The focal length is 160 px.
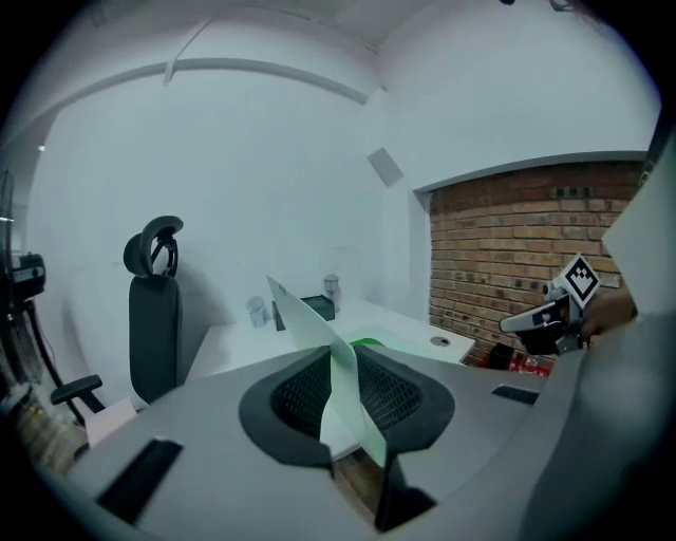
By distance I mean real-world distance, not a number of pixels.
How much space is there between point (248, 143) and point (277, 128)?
0.166m

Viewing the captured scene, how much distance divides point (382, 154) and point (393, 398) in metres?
1.029

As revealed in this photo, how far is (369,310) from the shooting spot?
2.525ft

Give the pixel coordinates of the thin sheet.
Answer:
[318, 328]

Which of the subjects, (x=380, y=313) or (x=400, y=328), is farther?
(x=380, y=313)

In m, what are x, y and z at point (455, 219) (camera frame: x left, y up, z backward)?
(-0.663, 0.283, -0.767)

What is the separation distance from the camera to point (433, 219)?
891 mm

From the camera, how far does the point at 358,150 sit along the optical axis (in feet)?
2.708

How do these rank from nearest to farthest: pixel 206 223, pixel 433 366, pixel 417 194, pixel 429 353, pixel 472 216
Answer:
pixel 433 366
pixel 429 353
pixel 206 223
pixel 472 216
pixel 417 194

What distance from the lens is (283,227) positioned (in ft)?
2.191

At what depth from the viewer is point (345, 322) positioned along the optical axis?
24.95 inches

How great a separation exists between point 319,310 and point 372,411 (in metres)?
0.568

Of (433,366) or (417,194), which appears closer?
(433,366)

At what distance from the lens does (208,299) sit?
534mm

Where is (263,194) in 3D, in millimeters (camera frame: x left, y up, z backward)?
(323, 318, -611)

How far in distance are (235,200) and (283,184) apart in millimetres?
222

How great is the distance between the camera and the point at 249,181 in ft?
1.889

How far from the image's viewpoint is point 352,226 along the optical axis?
0.839 meters
